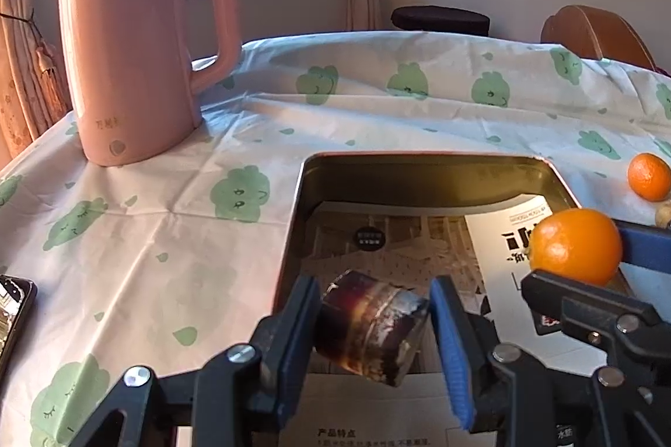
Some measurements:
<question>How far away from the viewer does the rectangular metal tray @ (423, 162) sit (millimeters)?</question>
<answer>206 mm</answer>
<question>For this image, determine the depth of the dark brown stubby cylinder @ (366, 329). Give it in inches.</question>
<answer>3.9 in</answer>
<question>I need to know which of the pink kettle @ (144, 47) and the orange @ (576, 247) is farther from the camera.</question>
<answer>the pink kettle</answer>
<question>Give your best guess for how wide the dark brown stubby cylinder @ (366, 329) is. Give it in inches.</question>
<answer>1.2 in</answer>
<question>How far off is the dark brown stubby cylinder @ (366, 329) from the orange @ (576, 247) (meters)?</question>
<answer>0.078 m</answer>
